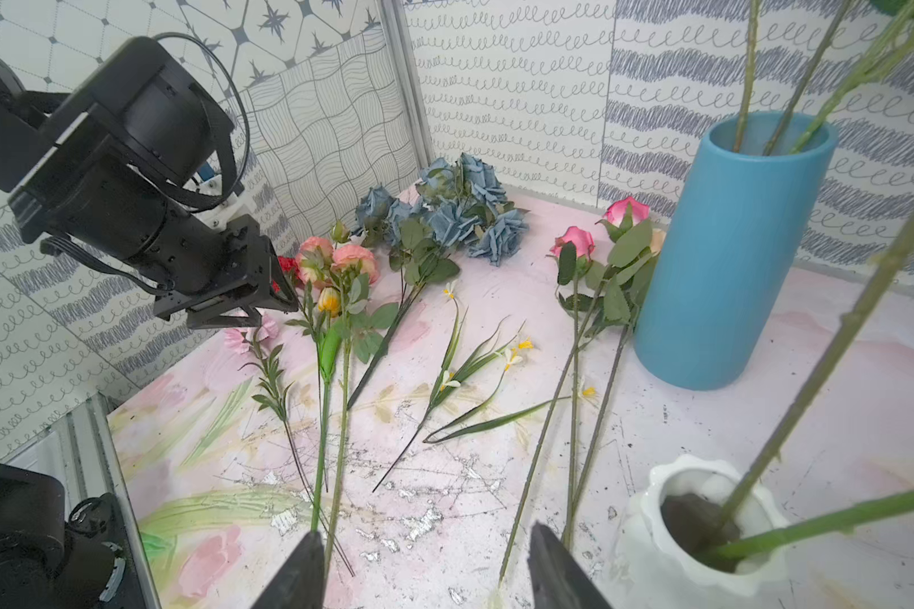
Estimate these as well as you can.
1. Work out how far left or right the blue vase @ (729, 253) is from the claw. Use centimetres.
Relative to the jaws, the side-to-side position of the blue vase @ (729, 253) is 22.0 cm to the right.
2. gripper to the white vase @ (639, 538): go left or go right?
Compared with the jaws, the white vase @ (639, 538) is off to the right.
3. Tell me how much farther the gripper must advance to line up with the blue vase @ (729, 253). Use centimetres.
For the fingertips to be even with the blue vase @ (729, 253), the arm must advance 20.8 cm.
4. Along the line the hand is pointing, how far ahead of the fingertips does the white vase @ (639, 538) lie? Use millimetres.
The along-axis distance from the fingertips to the white vase @ (639, 538) works out to 54 mm.
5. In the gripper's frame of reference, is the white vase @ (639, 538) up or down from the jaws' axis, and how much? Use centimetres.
The up/down move of the end effector in its own frame that lines it up with the white vase @ (639, 538) is 6.8 cm down.
